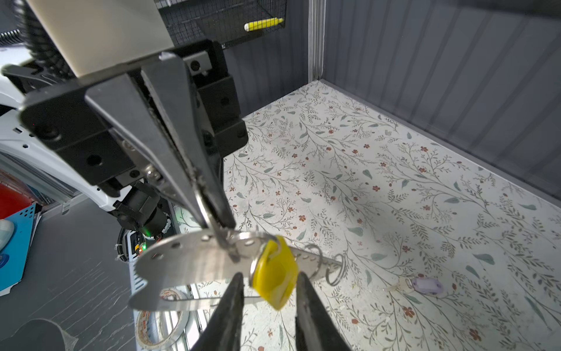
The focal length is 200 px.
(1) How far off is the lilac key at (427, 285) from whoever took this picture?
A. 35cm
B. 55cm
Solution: A. 35cm
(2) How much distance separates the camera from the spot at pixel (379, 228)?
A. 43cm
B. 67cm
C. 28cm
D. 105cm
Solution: A. 43cm
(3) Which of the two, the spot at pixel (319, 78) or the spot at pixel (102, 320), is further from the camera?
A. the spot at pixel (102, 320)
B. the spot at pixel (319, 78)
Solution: B. the spot at pixel (319, 78)
